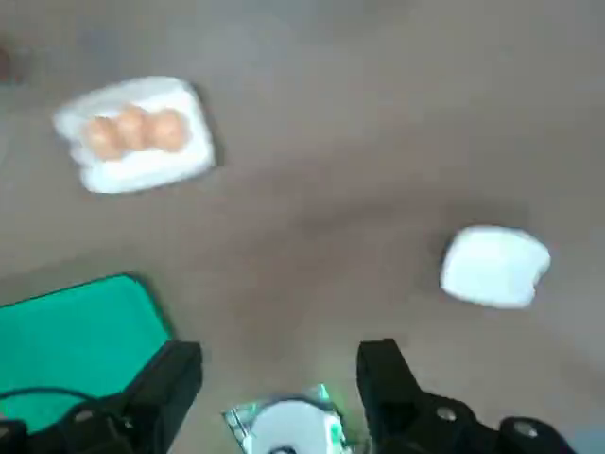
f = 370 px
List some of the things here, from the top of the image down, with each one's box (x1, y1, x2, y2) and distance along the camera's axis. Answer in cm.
- white foam tray: [54, 77, 216, 194], 49.1 cm
- brown egg: [115, 105, 148, 150], 45.2 cm
- brown egg: [151, 109, 189, 152], 45.5 cm
- brown egg: [83, 117, 123, 161], 45.5 cm
- green cutting board: [0, 274, 170, 430], 60.1 cm

